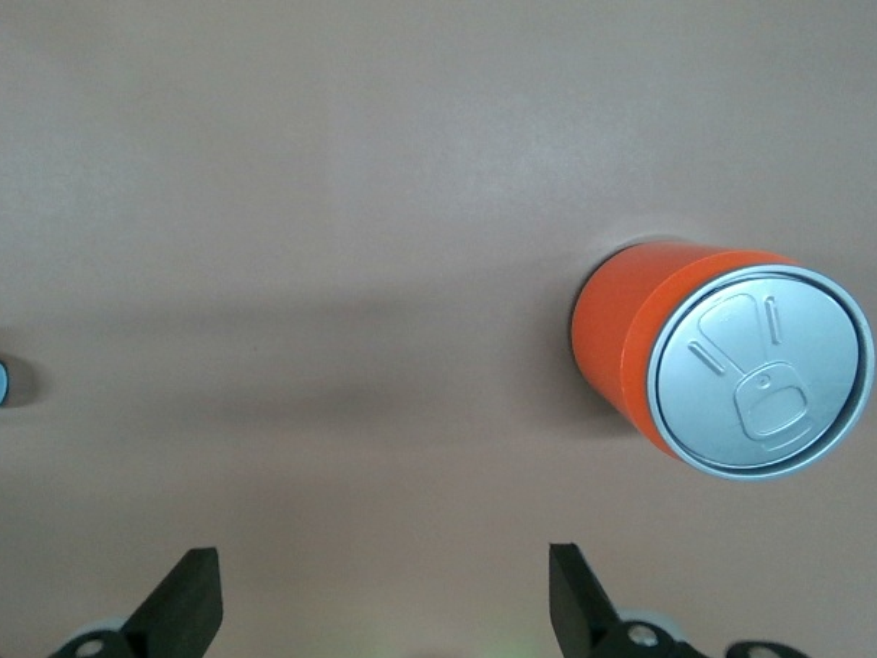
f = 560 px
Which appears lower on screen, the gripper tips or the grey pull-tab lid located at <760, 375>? The gripper tips are lower in the picture.
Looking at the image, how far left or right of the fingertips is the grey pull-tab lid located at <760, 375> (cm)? From here, 26.1 cm to the right.
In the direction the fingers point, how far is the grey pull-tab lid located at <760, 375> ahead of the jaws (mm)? Still 244 mm.
